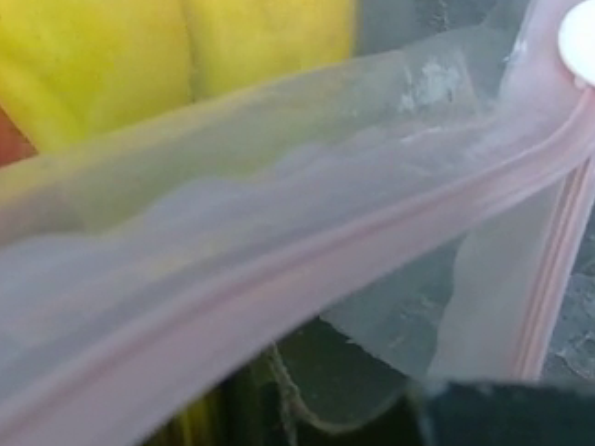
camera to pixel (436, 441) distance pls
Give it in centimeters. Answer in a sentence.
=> Pixel (436, 441) is at a depth of 3.5 cm.
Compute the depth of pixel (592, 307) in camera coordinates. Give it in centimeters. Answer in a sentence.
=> In this image, the depth of pixel (592, 307) is roughly 22.3 cm.
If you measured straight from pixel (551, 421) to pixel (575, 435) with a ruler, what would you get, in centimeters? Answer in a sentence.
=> The Euclidean distance from pixel (551, 421) to pixel (575, 435) measures 0.1 cm.
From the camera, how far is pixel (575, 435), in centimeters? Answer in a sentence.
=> Along the camera's viewing axis, pixel (575, 435) is 3.6 cm out.
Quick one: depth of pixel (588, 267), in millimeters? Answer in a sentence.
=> Pixel (588, 267) appears at a camera distance of 224 mm.
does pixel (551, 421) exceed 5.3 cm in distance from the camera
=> No
